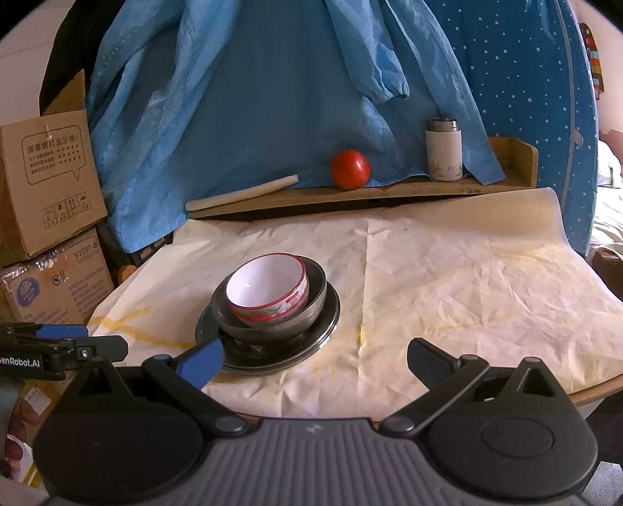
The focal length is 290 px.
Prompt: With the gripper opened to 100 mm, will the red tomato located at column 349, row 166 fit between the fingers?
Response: yes

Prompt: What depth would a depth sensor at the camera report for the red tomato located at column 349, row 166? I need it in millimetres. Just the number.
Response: 460

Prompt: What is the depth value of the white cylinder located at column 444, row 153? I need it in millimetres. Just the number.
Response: 431

